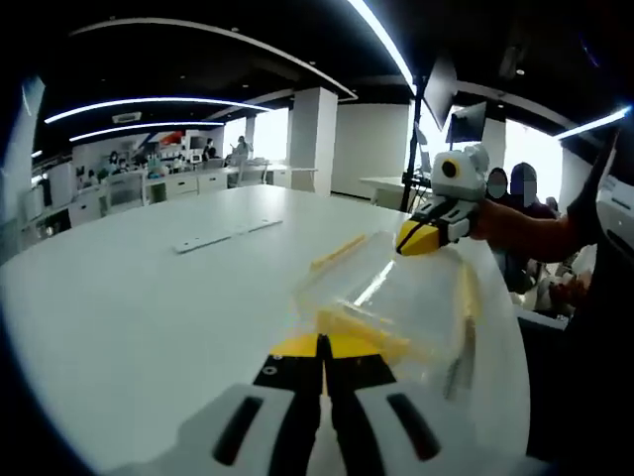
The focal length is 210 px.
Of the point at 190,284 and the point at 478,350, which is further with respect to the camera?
the point at 190,284

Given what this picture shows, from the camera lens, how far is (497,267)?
37.7 cm

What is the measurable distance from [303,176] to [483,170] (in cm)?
380.8

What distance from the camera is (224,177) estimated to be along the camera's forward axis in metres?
2.339

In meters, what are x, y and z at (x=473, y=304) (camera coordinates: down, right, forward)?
(0.056, 0.127, 0.133)

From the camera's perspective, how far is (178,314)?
19.7cm

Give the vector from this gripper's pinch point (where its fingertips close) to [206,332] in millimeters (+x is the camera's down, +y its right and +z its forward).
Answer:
(53, -122, 60)

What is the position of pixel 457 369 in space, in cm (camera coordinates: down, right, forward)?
(13.8, 14.2, 15.0)

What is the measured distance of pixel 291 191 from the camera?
3.460ft

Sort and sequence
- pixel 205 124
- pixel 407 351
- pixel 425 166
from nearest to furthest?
pixel 407 351 → pixel 425 166 → pixel 205 124

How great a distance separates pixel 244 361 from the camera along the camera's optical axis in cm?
16.1

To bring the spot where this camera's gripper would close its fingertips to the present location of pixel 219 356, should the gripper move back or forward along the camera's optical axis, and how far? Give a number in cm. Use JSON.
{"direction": "forward", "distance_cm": 3.5}

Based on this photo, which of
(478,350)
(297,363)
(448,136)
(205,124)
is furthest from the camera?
(205,124)

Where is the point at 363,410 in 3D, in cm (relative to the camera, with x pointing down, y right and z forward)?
(5.1, 1.2, 4.5)

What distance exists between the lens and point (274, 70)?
3.140 metres

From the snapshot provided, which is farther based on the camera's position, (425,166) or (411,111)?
(411,111)

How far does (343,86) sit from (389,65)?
136.8cm

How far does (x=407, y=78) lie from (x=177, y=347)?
4001 mm

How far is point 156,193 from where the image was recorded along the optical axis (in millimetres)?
1837

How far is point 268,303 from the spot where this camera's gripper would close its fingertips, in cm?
14.2

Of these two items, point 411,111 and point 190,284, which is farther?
point 411,111

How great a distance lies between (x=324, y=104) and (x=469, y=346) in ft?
16.396

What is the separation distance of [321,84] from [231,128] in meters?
3.880

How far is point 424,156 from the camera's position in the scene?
0.933 metres

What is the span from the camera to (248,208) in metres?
0.675

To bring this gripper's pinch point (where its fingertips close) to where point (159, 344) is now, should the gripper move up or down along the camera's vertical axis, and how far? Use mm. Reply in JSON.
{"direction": "down", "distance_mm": 63}

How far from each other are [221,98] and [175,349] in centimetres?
611.0
